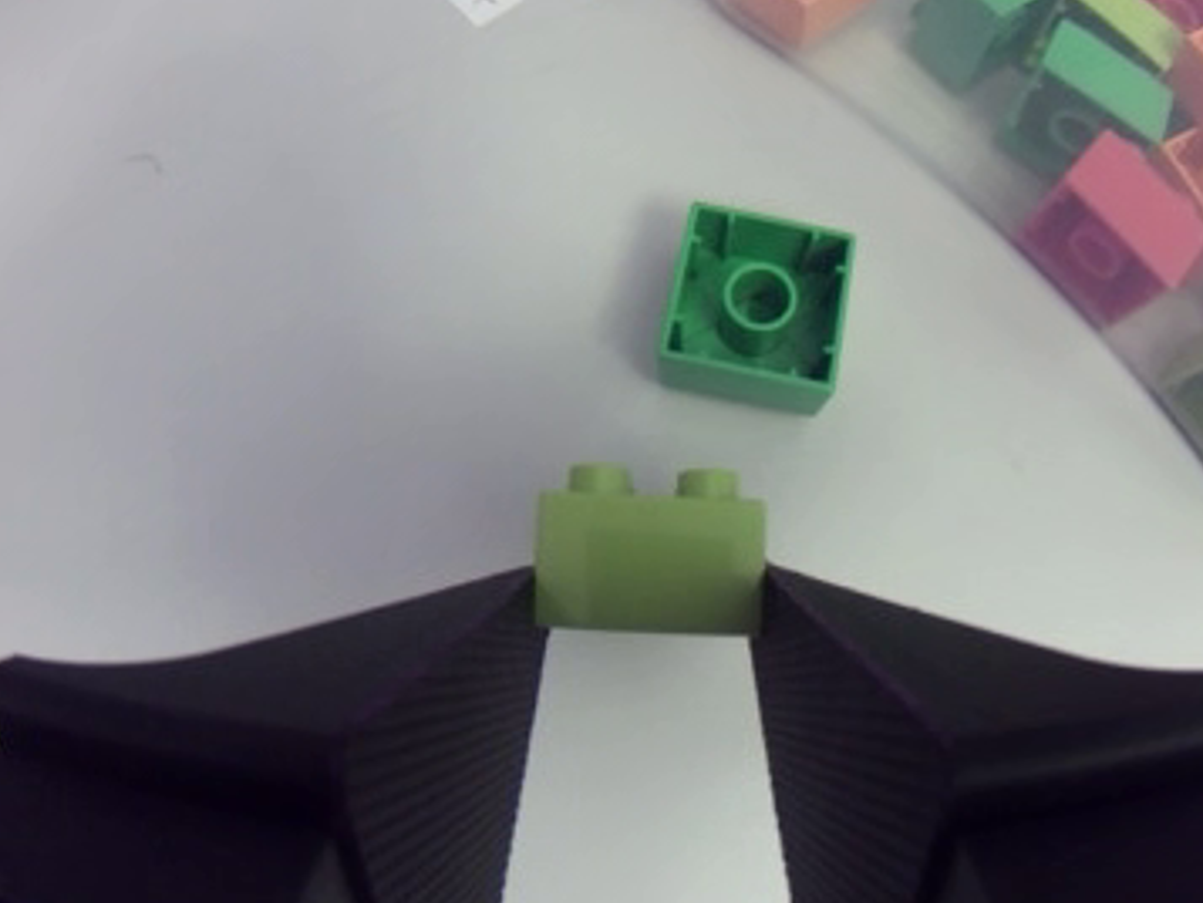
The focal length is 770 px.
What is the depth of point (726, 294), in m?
0.138
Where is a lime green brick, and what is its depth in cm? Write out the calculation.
Pixel: (655, 561)
Endpoints: (536, 546), (762, 553)
Size in pixels = √((762 - 536)² + (553 - 546)²) = 226 px
Actual size ≈ 3.1 cm
Distance from the camera = focal length × actual size / size in pixels = 770 × 3.1 / 226 = 10.6 cm
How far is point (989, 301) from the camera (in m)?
0.159
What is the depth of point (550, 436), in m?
0.152
